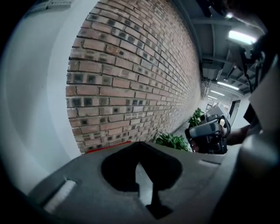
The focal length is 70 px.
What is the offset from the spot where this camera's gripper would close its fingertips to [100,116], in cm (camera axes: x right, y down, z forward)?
(-26.2, -0.8, 27.0)

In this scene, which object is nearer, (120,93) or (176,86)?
(120,93)

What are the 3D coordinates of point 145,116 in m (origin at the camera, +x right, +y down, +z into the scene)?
(0.052, 0.068, 0.666)

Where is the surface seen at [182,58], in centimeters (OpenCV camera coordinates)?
(69.4, -83.2, 78.3)

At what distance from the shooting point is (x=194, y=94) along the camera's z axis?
7.675 feet

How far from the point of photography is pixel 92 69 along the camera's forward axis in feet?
0.859

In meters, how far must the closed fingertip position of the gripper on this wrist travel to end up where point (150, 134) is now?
0.859

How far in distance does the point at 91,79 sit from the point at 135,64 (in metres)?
0.297

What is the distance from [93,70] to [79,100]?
0.577ft

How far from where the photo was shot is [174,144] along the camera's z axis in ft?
2.420

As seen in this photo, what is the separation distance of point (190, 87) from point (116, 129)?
201.2 centimetres

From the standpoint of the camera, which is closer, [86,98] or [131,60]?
[86,98]

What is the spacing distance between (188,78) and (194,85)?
1026mm

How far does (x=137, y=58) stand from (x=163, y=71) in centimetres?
33.5

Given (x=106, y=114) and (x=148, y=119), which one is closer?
(x=106, y=114)

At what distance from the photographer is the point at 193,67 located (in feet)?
4.342

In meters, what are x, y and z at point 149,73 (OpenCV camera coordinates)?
(0.078, -0.302, 0.504)

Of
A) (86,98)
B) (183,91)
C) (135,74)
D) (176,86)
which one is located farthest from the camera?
(183,91)

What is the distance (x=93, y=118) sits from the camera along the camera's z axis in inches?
14.02

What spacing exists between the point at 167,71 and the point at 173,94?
1.350ft

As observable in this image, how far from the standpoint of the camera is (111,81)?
353 millimetres

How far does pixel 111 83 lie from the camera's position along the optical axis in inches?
14.07

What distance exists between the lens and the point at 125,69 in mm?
375

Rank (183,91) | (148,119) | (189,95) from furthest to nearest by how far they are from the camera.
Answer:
(189,95) > (183,91) > (148,119)

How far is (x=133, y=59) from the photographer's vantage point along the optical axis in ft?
1.230

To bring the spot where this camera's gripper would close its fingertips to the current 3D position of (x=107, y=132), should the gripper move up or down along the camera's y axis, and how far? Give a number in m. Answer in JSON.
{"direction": "down", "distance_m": 0.116}

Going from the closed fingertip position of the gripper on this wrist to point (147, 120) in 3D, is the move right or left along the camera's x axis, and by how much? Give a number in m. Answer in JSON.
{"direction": "right", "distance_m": 0.072}
